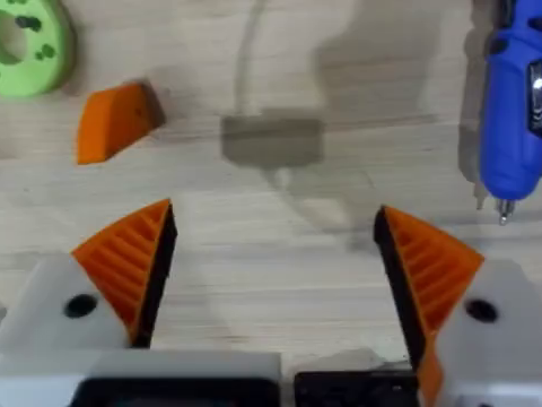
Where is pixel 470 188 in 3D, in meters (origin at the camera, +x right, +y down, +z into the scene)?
(0.160, -0.012, 0.331)

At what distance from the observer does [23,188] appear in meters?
0.370

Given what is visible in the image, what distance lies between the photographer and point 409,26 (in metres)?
0.288

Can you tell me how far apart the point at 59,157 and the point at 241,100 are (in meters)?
0.167

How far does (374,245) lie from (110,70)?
0.260m

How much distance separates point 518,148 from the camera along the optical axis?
271 mm

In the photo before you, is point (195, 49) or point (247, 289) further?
point (247, 289)

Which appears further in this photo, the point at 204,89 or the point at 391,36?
the point at 204,89

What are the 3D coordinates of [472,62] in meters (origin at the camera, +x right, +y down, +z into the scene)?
(0.144, -0.101, 0.293)

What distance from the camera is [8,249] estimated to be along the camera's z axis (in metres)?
0.397

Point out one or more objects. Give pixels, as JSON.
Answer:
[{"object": "green ring", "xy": [11, 40]}]

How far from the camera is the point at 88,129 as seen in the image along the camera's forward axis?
0.863ft

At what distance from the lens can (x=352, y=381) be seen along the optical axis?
41.0 centimetres

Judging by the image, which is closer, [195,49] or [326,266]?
[195,49]

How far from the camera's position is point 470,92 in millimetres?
301

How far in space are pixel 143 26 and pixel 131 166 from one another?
0.113 metres

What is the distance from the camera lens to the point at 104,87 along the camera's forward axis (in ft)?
1.073

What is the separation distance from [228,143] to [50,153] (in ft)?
0.512
